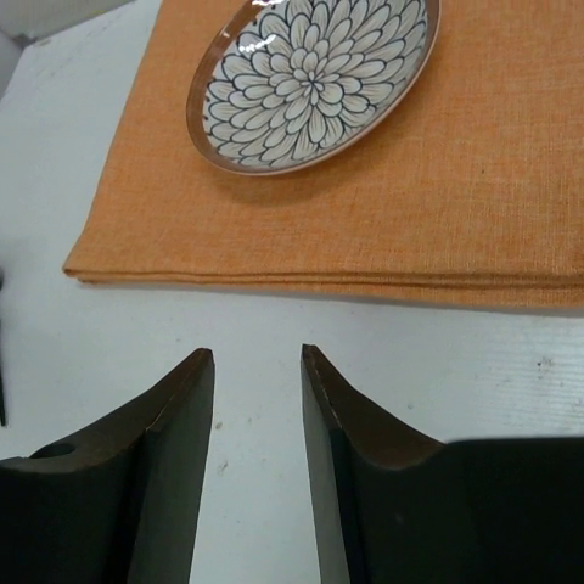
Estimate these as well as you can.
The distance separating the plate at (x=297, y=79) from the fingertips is 306 millimeters.
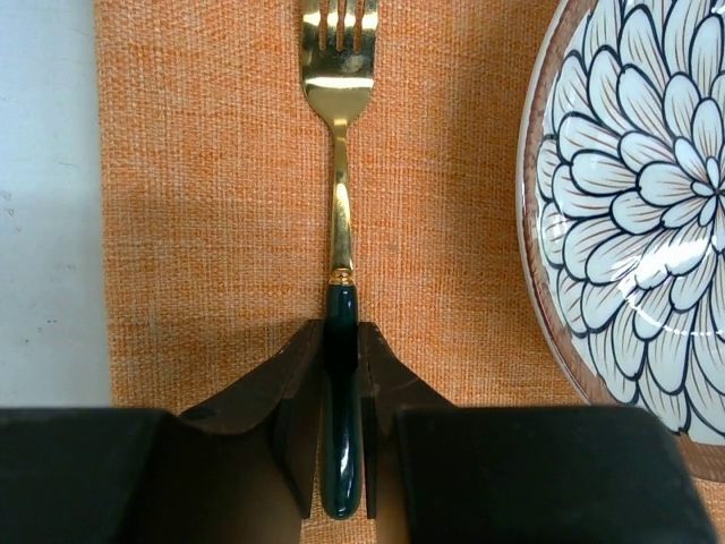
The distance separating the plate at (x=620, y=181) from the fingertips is 112 millimeters.
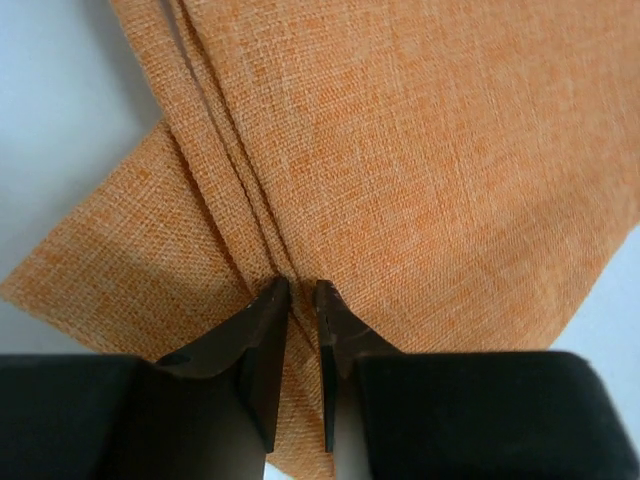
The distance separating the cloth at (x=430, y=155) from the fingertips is 80 millimeters.
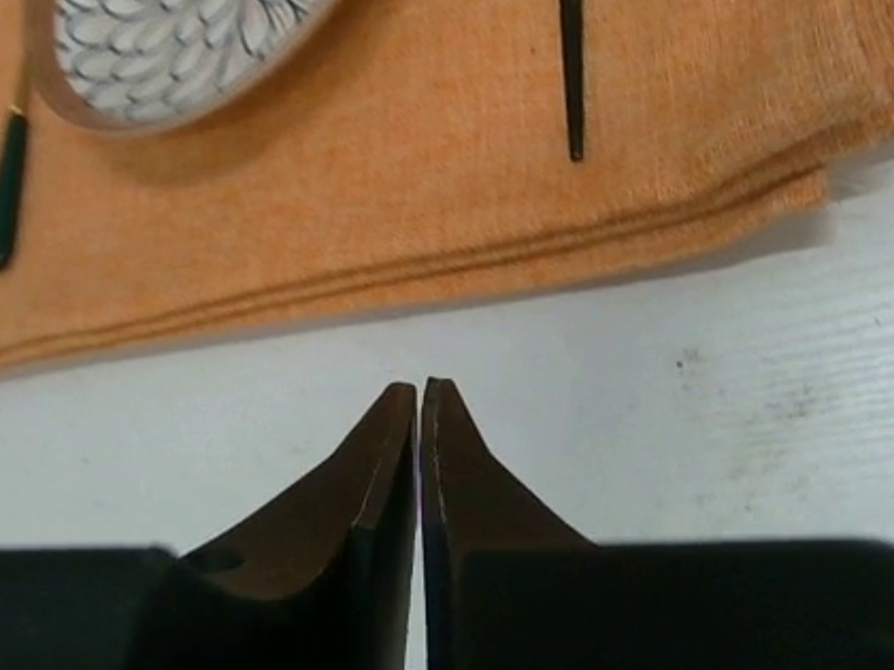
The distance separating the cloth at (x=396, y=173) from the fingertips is 147 millimeters.
